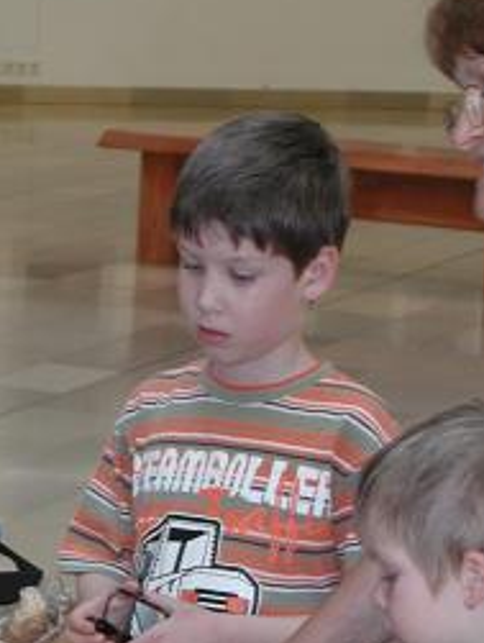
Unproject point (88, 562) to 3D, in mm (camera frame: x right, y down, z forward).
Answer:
(-239, 374, 3837)

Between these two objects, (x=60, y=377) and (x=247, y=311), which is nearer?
(x=247, y=311)

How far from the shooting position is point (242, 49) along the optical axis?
18931 mm

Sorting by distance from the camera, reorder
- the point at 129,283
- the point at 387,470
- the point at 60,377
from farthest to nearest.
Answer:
the point at 129,283 → the point at 60,377 → the point at 387,470

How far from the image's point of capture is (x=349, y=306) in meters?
11.8

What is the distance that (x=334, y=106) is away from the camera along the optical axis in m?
19.2

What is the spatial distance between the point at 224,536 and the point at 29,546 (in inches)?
127

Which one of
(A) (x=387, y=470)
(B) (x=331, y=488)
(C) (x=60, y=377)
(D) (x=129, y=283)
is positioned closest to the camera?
(A) (x=387, y=470)

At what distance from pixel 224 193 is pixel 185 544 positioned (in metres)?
0.54

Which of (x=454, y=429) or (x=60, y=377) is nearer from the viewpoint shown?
(x=454, y=429)

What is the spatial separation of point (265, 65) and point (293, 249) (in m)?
15.3

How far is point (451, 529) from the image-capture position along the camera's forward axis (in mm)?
2886

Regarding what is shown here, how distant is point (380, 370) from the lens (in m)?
10.0

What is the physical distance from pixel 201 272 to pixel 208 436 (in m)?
0.25

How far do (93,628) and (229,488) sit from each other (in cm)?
48

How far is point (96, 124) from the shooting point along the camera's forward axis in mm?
18040

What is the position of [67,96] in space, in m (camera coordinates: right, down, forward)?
(-1.32, -1.70, 18.72)

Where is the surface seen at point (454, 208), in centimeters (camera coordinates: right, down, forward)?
(108, -57, 1266)

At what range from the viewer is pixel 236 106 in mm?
19045

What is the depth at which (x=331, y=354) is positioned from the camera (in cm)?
1032

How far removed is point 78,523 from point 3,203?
33.8 feet

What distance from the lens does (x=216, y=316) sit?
12.3 ft

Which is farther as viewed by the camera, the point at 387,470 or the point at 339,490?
the point at 339,490
